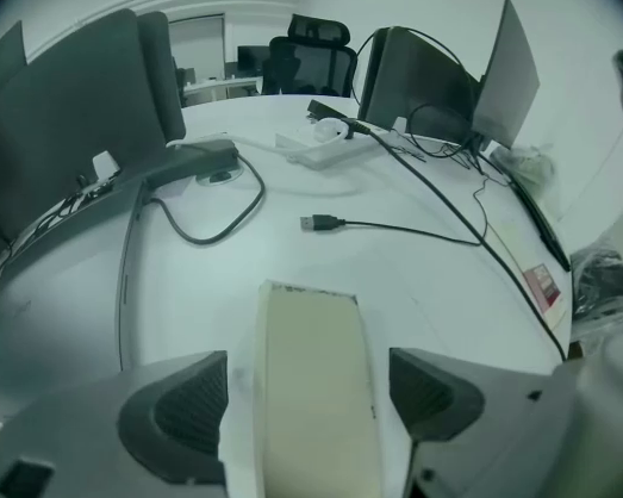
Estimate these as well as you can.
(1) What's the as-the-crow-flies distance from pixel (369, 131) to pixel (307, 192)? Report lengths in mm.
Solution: ~145 millimeters
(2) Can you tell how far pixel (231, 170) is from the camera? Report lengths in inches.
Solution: ~9.2 inches
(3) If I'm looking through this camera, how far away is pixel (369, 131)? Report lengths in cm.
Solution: ~24.2 centimeters
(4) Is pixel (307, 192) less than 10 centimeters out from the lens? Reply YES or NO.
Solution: NO
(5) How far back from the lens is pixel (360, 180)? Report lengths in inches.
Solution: ~9.9 inches
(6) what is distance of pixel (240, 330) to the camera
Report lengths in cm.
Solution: ~11.3 centimeters
